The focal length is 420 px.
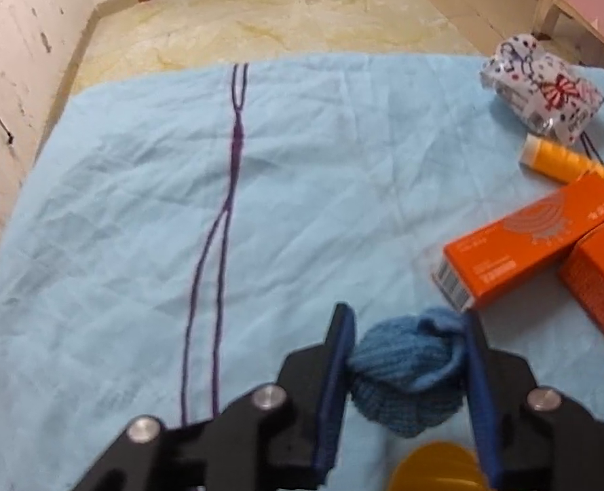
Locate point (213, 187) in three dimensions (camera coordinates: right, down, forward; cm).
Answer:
(-4.4, -2.8, 20.0)

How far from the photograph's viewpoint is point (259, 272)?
0.569 ft

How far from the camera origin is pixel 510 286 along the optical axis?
0.14m

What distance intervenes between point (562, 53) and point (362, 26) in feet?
3.00

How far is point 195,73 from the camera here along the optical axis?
0.26 metres

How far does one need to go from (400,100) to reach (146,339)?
0.588 feet

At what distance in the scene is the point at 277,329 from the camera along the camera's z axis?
0.16 metres

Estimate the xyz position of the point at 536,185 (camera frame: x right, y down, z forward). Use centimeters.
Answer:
(11.5, -3.0, 18.2)

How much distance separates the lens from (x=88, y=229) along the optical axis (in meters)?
0.19

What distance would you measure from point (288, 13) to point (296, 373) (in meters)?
1.99

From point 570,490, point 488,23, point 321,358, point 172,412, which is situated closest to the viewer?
point 570,490

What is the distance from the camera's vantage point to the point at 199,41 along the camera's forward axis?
5.553 ft

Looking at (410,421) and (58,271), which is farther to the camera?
(58,271)

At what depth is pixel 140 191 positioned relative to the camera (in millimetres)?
203

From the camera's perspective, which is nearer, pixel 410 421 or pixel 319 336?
pixel 410 421

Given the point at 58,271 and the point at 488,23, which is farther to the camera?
the point at 488,23

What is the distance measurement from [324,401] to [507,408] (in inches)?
1.47

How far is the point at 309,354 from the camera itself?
99 millimetres

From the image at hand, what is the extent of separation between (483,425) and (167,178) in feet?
0.60

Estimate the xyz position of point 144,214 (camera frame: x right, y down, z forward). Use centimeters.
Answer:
(-7.8, -1.4, 19.5)

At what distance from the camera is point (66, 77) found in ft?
5.25

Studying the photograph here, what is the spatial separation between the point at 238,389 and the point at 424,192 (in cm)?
11.9

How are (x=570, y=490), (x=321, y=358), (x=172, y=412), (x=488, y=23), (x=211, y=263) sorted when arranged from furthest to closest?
(x=488, y=23) > (x=211, y=263) > (x=172, y=412) > (x=321, y=358) > (x=570, y=490)
